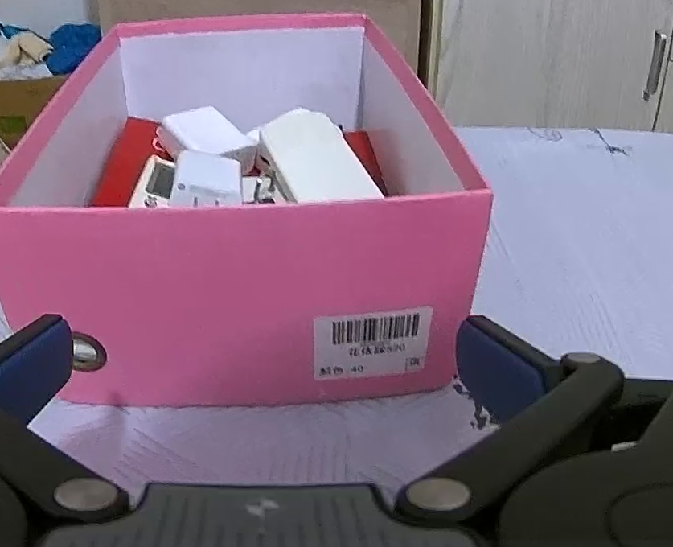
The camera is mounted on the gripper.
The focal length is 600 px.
Of the open pink cardboard box @ (227, 279) and the point at (572, 350), the more remote from the camera is the point at (572, 350).
Of the point at (203, 113) and the point at (407, 340), the more remote from the camera is the point at (203, 113).
Of the point at (186, 316) and the point at (385, 67), the more remote from the camera is the point at (385, 67).
The depth of the point at (80, 294) is 230 millimeters.
The distance separating the point at (80, 294) and the open pink cardboard box @ (227, 279) is roughly 62 millimeters.
The range from the camera to the point at (282, 429) is 265 millimeters.
